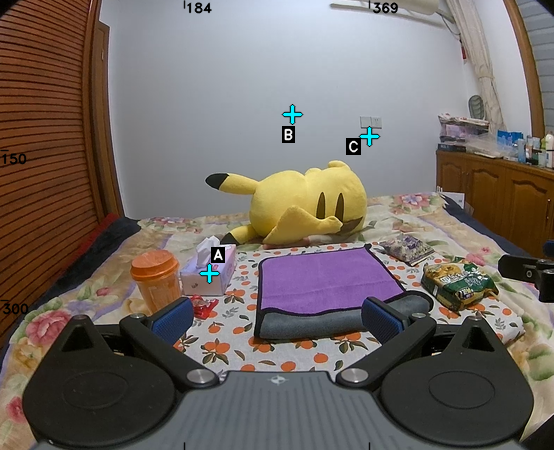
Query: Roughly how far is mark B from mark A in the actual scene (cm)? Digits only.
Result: 154.1
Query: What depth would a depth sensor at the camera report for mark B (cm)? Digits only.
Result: 174.7
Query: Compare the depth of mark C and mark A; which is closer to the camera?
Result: mark A
